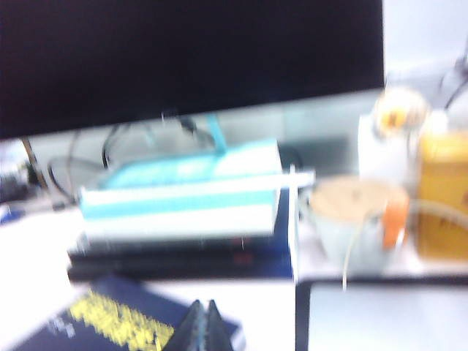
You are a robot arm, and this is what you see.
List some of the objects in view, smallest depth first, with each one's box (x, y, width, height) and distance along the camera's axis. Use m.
silver laptop: [309, 283, 159, 68]; 0.289 m
orange clip: [382, 193, 28, 56]; 0.316 m
yellow box: [418, 131, 50, 129]; 0.333 m
white cable: [342, 200, 126, 91]; 0.344 m
dark blue book: [13, 276, 232, 75]; 0.347 m
white cup: [299, 190, 96, 83]; 0.350 m
black monitor: [0, 0, 383, 138]; 0.419 m
black cable: [178, 117, 36, 29]; 0.559 m
black cable: [102, 125, 19, 44]; 0.610 m
black cable: [48, 156, 54, 47]; 0.682 m

